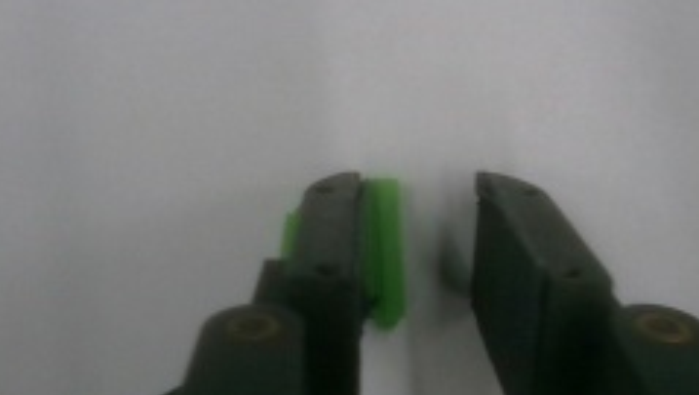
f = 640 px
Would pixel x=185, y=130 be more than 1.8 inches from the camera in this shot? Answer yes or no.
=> yes
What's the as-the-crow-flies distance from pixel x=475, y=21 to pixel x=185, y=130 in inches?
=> 2.1 inches
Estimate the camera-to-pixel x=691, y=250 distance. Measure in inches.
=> 4.2 inches
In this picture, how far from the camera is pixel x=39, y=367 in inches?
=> 4.5 inches
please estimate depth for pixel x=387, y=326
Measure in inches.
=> 4.2 inches
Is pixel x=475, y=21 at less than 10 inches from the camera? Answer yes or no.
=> yes
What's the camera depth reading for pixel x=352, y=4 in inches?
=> 4.4 inches
